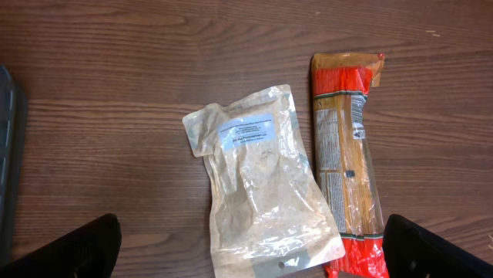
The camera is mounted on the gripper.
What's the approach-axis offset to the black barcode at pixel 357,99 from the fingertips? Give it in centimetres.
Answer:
23.0 cm
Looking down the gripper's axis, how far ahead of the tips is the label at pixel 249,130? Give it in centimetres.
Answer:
21.0 cm
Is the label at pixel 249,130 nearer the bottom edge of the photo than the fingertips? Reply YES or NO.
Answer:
NO
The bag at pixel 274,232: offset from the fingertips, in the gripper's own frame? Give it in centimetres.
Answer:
right by 3.2 cm, down by 15.8 cm and forward by 14.8 cm
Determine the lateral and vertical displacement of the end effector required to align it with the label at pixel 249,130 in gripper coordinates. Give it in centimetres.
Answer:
right by 0.2 cm and down by 5.2 cm
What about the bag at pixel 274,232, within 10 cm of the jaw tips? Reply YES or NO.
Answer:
NO
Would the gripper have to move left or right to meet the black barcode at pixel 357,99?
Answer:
right
